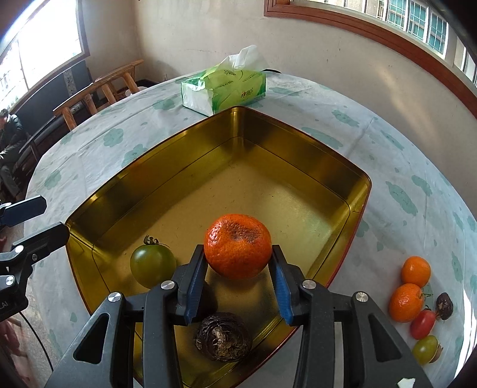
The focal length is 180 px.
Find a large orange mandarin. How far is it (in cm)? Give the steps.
Position in the image: (237, 241)
Opposite edges: (204, 246), (271, 246)
Apparent size = 271 - 204 = 67 px
Real size ≈ 4.0 cm
Depth = focal length · real size / apparent size = 180 · 4.0 / 67 = 10.7 cm
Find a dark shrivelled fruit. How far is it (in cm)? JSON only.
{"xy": [222, 337], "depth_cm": 9.0}
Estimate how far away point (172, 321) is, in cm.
6.2
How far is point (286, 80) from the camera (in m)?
0.405
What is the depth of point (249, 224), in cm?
10.8
